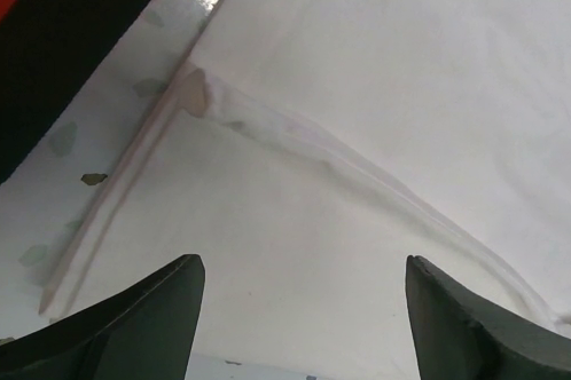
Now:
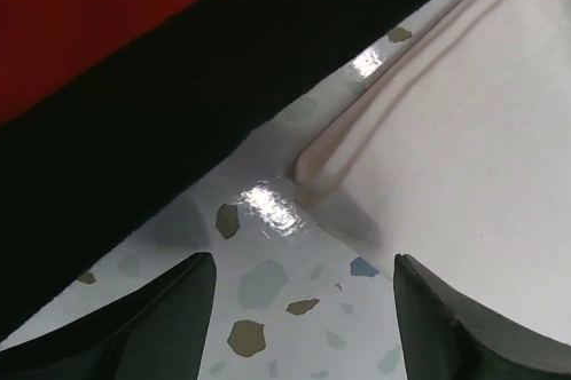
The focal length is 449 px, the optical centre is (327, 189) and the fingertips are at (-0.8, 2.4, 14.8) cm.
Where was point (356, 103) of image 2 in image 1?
[77, 234]
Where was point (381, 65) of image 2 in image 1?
[87, 204]
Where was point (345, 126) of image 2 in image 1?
[73, 251]
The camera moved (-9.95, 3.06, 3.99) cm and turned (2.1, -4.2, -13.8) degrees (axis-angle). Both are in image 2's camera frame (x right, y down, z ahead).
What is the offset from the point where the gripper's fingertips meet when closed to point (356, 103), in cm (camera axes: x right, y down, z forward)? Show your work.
In image 1: (77, 234)
Lens distortion: small
With the camera's turn undone = (77, 234) rotated by (-2.1, 4.2, 13.8) degrees = (113, 193)
Disparity in x = 113 - 356 = -243 px
Pixels from centre = 113 - 327 = -214 px
Depth = (focal length · move right - pixels from centre · move ahead) / disparity = (449 · (-9.95) - (-214) · 3.99) / (-243) = (-4467.55 - (-853.86)) / (-243) = -3613.69 / (-243) = 14.9 cm
Right of the camera = (x - centre x) · depth / focal length = (356 - 327) · 14.9 / 449 = 1.0 cm
Down from the camera = (y - centre y) · depth / focal length = (103 - 189) · 14.9 / 449 = -2.9 cm
Offset = (right, down, depth) - fingertips = (1.0, -2.9, 14.9) - (-0.8, 2.4, 14.8) = (1.8, -5.3, 0.1) cm
Would closing now pinch that exact spot? no
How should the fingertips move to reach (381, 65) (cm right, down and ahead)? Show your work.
In image 1: (87, 204)
Lens distortion: small
With the camera's turn undone = (87, 204) rotated by (-2.1, 4.2, 13.8) degrees = (129, 168)
Disparity in x = 129 - 381 = -252 px
Pixels from centre = 129 - 327 = -198 px
Depth = (focal length · move right - pixels from centre · move ahead) / disparity = (449 · (-9.95) - (-198) · 3.99) / (-252) = (-4467.55 - (-790.02)) / (-252) = -3677.53 / (-252) = 14.6 cm
Right of the camera = (x - centre x) · depth / focal length = (381 - 327) · 14.6 / 449 = 1.8 cm
Down from the camera = (y - centre y) · depth / focal length = (65 - 189) · 14.6 / 449 = -4.0 cm
Offset = (right, down, depth) - fingertips = (1.8, -4.0, 14.6) - (-0.8, 2.4, 14.8) = (2.6, -6.4, -0.2) cm
Would closing now pinch that exact spot? no
